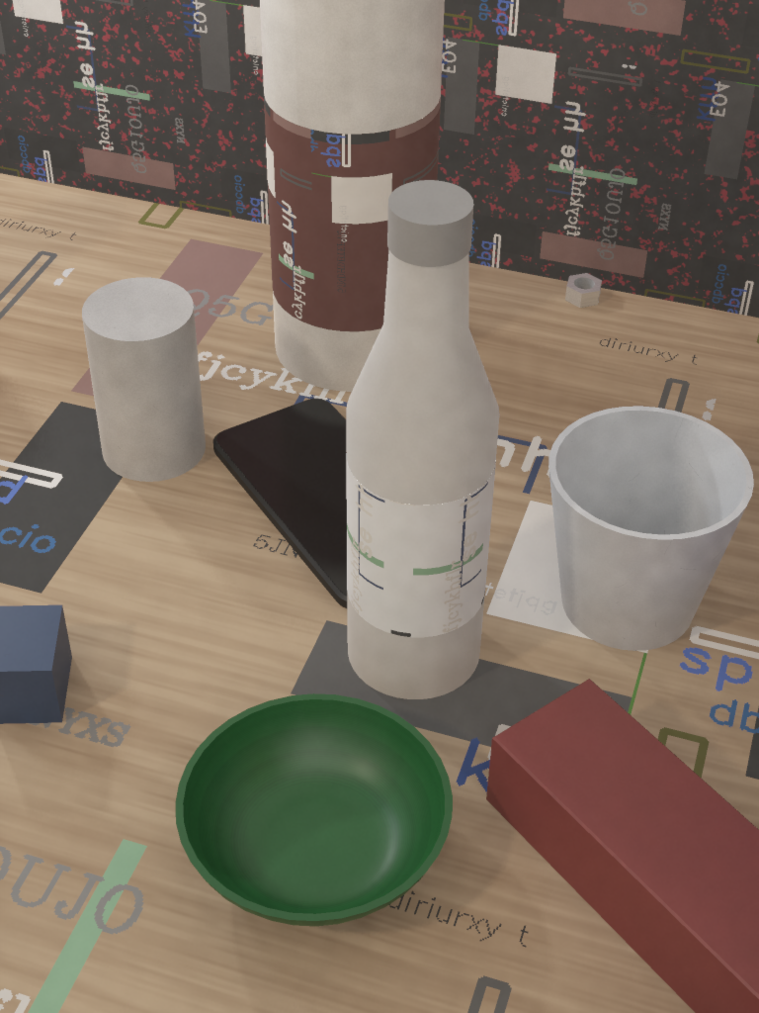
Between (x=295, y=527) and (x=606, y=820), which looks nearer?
(x=606, y=820)

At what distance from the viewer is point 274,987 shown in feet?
1.830

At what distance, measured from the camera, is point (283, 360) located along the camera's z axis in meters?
0.837

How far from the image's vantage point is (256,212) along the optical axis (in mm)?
1154

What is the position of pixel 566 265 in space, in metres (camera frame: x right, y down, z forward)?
(0.136, -0.175, 1.096)

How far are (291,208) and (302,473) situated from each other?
134 mm

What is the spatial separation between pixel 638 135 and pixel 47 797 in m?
0.621

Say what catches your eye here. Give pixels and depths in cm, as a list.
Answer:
- cup (642, 494): 70.5 cm
- bottle (421, 461): 56.9 cm

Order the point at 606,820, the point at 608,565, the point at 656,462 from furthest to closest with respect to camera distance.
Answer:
the point at 656,462, the point at 608,565, the point at 606,820

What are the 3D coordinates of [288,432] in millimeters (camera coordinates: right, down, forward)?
(-47, -38, 783)

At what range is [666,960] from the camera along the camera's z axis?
553 millimetres

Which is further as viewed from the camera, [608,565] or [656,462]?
[656,462]

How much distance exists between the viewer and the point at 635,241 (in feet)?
3.495

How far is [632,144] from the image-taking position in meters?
1.018

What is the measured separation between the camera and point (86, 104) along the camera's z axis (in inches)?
44.89

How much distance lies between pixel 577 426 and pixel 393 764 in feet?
0.567

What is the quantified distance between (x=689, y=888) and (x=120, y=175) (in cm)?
80.7

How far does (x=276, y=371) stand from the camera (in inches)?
32.88
